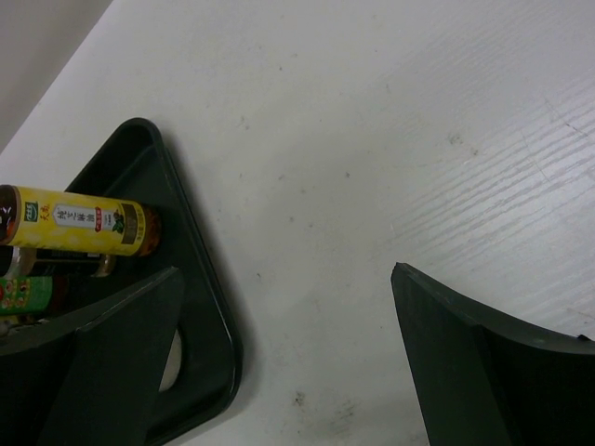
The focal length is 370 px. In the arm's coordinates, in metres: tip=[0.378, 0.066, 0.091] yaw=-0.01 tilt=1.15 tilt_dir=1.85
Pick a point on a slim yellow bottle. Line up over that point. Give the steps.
Slim yellow bottle: pixel (38, 217)
Where the gripper would land: (358, 279)
Offset right in the image ≈ -0.165 m
Offset up in the image ≈ 0.039 m
Image right, in the arm's axes = (cos(yaw), sin(yaw)) = (cos(-0.01), sin(-0.01)) = (1.000, -0.010)
Image up, in the arm's axes = (-sin(yaw), cos(yaw)) = (0.010, 1.000)
Move = offset right × image right + offset up × image up = -0.165 × (1.000, -0.010) + 0.039 × (0.010, 1.000) = (-0.165, 0.041) m
Goal = tip + move = (0.378, 0.066) + (-0.165, 0.041) = (0.213, 0.107) m
Distance to move = √((-0.165)² + 0.041²) = 0.170 m
Already lined up (within 0.02 m)? 0.170 ≥ 0.02, so no
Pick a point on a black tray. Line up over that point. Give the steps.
Black tray: pixel (133, 167)
Where the gripper would land: (358, 279)
Offset right in the image ≈ -0.209 m
Offset up in the image ≈ 0.106 m
Image right, in the arm's axes = (cos(yaw), sin(yaw)) = (cos(-0.01), sin(-0.01)) = (1.000, -0.010)
Image up, in the arm's axes = (-sin(yaw), cos(yaw)) = (0.010, 1.000)
Move = offset right × image right + offset up × image up = -0.209 × (1.000, -0.010) + 0.106 × (0.010, 1.000) = (-0.208, 0.108) m
Goal = tip + move = (0.378, 0.066) + (-0.208, 0.108) = (0.170, 0.174) m
Distance to move = √((-0.208)² + 0.108²) = 0.234 m
Already lined up (within 0.02 m)? 0.234 ≥ 0.02, so no
